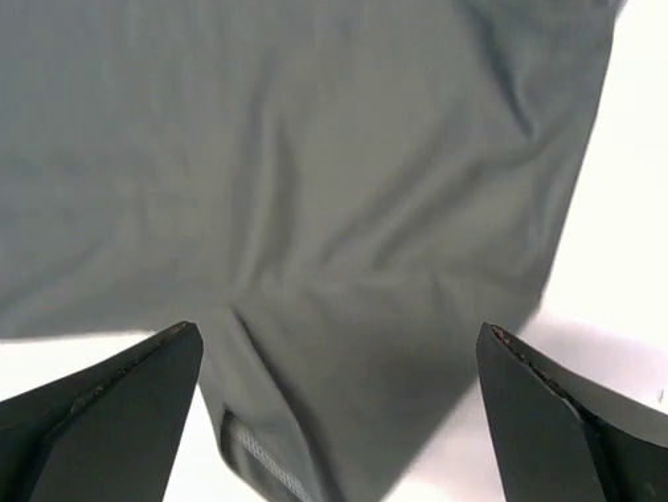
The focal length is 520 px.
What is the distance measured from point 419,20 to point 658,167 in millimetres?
111

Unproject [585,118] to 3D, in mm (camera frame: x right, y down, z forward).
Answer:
(99, -52, 201)

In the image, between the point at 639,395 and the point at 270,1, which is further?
the point at 270,1

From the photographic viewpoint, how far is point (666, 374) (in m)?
0.201

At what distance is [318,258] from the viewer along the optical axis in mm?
242

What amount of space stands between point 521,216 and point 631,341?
0.068 m

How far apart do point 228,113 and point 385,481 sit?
191 millimetres

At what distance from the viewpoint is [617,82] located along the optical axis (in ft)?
0.642

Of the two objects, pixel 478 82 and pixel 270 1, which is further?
pixel 270 1

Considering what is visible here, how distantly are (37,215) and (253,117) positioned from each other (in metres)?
0.138

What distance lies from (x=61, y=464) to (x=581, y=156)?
0.199 meters

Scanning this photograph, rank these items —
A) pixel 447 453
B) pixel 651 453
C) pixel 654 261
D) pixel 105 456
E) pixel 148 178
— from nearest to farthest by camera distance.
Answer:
1. pixel 651 453
2. pixel 105 456
3. pixel 654 261
4. pixel 447 453
5. pixel 148 178

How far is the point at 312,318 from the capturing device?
0.246m

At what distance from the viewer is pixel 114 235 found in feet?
0.901

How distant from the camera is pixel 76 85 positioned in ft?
0.888

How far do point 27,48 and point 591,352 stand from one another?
0.310 meters

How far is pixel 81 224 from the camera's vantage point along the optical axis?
0.280 metres

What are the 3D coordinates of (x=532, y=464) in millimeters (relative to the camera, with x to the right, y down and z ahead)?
(41, 43, 101)

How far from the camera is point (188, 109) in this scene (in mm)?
253

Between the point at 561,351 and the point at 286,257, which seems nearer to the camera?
the point at 561,351

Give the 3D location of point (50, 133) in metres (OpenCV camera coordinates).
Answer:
(-0.147, -0.061, 0.279)

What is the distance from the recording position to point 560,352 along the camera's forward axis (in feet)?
0.698

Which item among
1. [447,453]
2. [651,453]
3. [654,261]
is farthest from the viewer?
[447,453]
